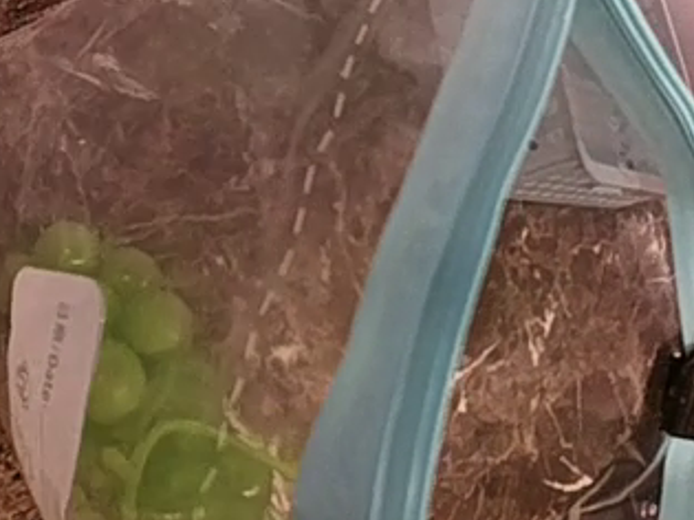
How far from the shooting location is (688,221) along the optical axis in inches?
4.84

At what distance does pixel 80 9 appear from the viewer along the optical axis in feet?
0.889

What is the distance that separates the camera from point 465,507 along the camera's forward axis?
36.0cm

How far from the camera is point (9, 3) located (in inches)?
9.93

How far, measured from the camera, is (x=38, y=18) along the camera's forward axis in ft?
0.853
